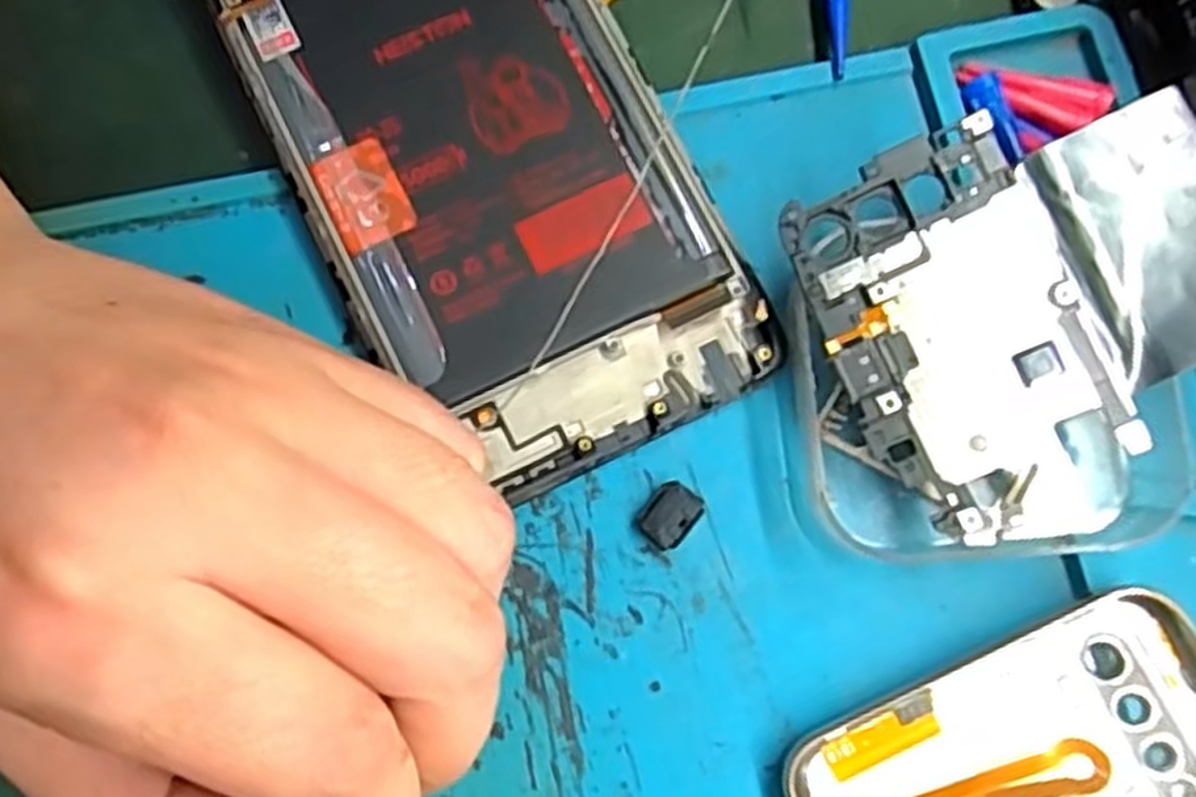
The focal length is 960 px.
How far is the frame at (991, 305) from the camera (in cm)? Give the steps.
Edge pixels: (975, 115), (972, 550)
Actual size ≈ 7.7 cm
Apparent size = √((975 - 972)² + (550 - 115)²) = 435 px
Depth = focal length × actual size / apparent size = 960 × 7.7 / 435 = 17.0 cm
